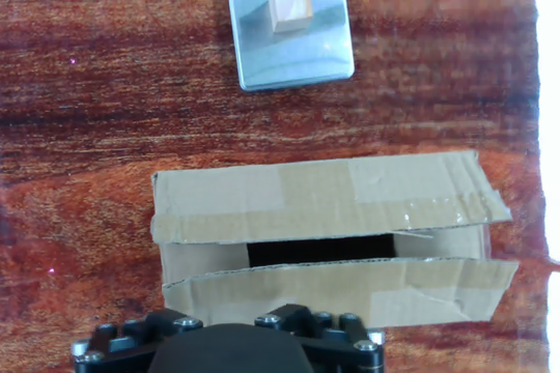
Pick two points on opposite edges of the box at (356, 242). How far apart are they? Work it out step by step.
Actual span ≈ 20.8 cm
Edge pixels: (162, 255), (486, 235)
Span in pixels = √((486 − 162)² + (255 − 235)²) = 325 px
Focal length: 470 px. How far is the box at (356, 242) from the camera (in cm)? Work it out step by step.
Depth = focal length × actual span ÷ span in pixels = 470 × 20.8 ÷ 325 = 30.1 cm
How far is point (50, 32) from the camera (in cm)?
44.1
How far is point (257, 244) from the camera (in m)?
0.312
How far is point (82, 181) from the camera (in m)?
0.446
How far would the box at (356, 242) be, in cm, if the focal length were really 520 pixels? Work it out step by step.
Depth = focal length × actual span ÷ span in pixels = 520 × 20.8 ÷ 325 = 33.3 cm
